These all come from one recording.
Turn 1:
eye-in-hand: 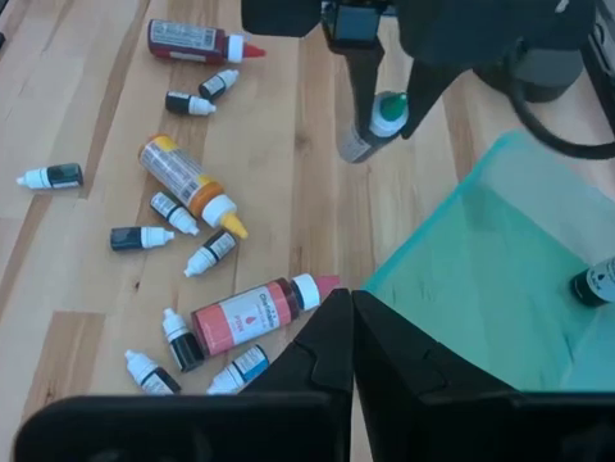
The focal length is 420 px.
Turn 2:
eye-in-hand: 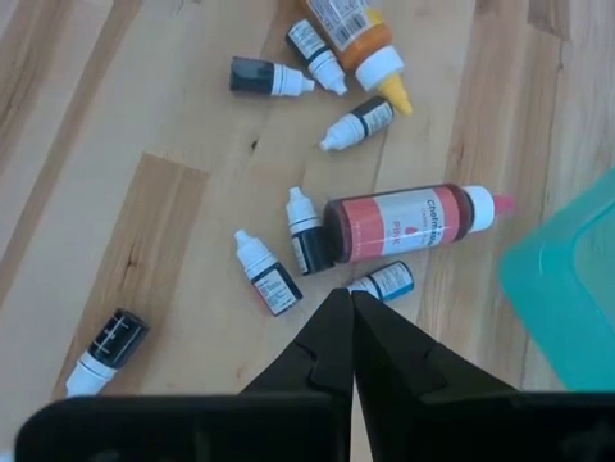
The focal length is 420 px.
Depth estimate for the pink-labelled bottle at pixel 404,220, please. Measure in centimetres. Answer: 22.1 cm
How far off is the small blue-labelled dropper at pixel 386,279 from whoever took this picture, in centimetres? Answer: 23.0 cm
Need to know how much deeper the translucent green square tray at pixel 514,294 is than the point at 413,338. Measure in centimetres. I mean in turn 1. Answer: 31.2 cm
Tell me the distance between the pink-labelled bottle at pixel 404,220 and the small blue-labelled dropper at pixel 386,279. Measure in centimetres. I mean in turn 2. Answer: 3.5 cm
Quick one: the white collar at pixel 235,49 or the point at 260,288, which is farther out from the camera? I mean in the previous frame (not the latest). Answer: the white collar at pixel 235,49
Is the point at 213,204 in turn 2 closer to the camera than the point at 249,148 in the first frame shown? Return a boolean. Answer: true
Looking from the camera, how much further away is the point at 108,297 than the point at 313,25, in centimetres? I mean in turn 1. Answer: 12.0 cm
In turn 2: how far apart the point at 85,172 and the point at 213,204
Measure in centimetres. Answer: 6.8 cm
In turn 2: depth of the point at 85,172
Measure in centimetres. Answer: 22.0 cm
